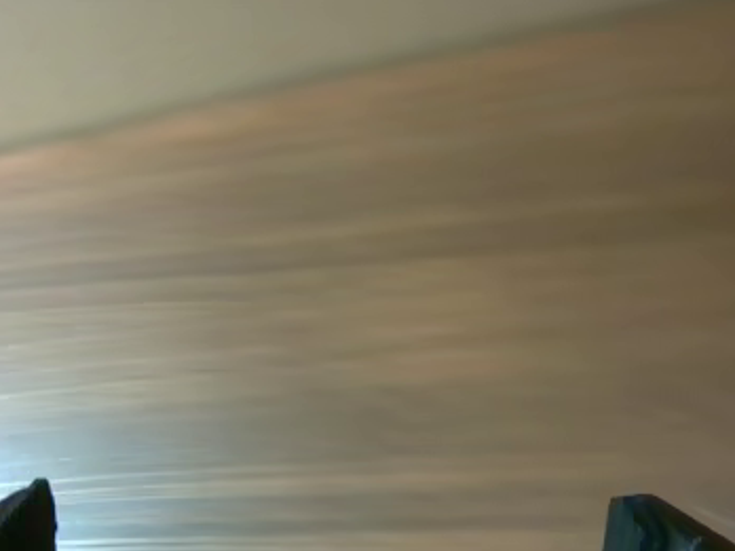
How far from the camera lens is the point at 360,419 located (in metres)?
0.282

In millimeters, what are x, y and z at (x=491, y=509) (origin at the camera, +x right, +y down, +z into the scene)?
(45, 86, 254)

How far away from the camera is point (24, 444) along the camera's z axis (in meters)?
0.309

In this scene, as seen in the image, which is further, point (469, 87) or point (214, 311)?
point (469, 87)

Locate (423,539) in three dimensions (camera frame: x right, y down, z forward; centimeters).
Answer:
(2.0, 9.8, 25.4)

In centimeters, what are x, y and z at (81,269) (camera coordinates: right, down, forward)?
(-15.1, -0.3, 35.6)

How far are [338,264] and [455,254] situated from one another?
54mm

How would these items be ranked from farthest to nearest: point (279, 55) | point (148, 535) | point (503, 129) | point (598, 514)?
point (279, 55) → point (503, 129) → point (148, 535) → point (598, 514)

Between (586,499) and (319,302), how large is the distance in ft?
0.452

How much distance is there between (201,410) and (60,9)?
218 mm

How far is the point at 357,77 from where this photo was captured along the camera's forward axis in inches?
15.08

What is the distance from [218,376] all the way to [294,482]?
6.2 centimetres

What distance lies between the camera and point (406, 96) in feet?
1.209

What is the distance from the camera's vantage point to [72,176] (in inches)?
15.46

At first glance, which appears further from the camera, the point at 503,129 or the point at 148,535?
the point at 503,129

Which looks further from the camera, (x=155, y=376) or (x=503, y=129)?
(x=503, y=129)

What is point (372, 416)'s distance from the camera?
0.925ft

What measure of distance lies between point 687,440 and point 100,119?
0.354 metres

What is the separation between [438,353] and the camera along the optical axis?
0.290 meters

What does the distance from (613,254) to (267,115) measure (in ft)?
0.658

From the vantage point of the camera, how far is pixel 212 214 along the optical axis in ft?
1.164

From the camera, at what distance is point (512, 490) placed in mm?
256

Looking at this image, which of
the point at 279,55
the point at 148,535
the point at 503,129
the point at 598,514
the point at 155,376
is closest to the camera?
the point at 598,514
